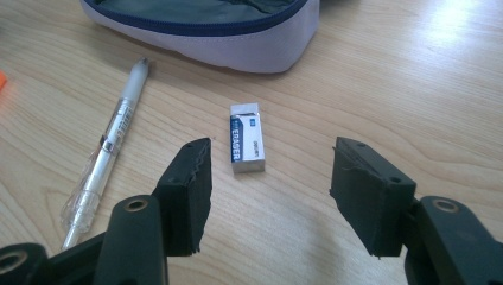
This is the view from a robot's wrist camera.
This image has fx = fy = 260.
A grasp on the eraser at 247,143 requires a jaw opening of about 0.7 inches.
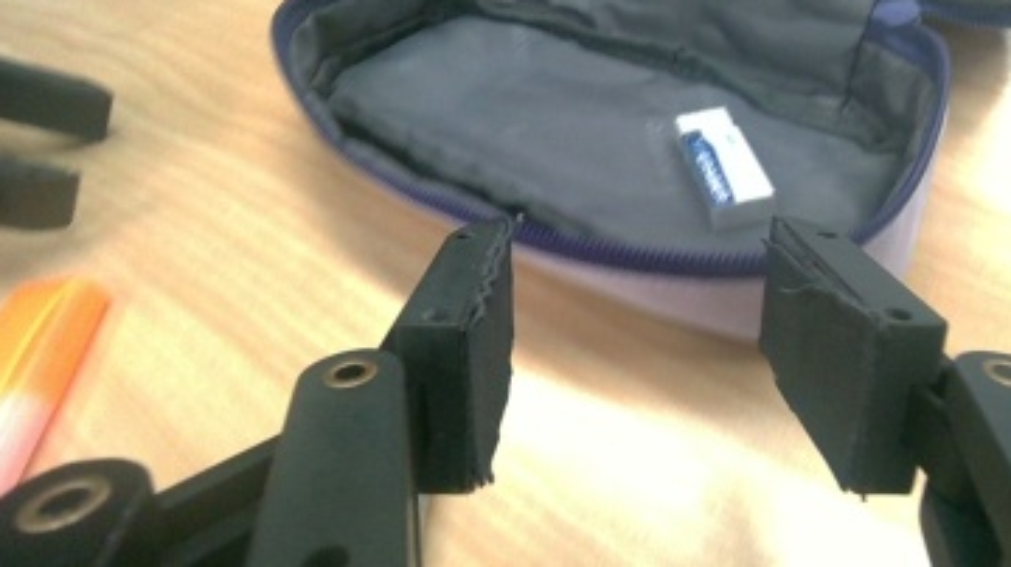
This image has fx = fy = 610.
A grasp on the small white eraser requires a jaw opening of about 0.7 inches.
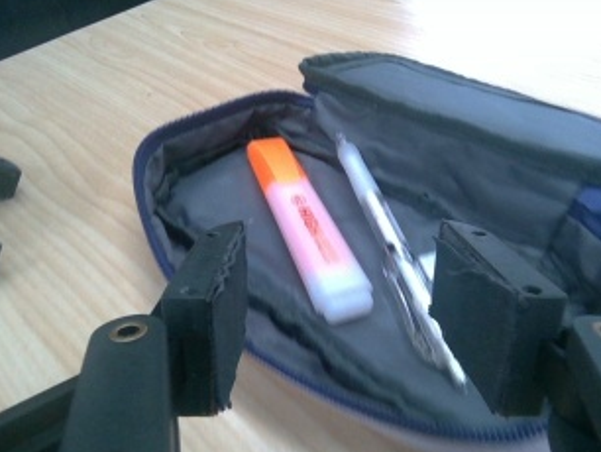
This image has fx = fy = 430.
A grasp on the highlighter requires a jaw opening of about 0.9 inches.
